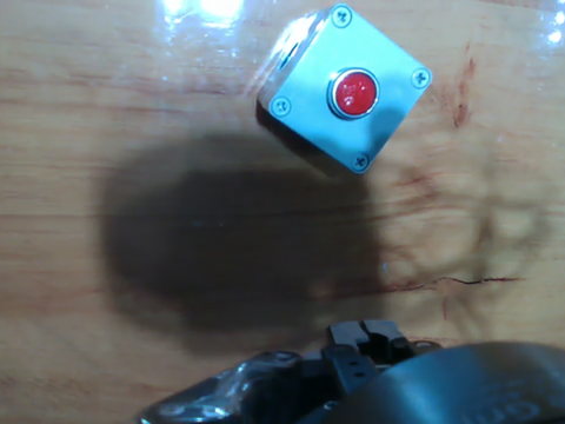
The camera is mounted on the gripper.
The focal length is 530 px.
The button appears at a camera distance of 30 centimeters.
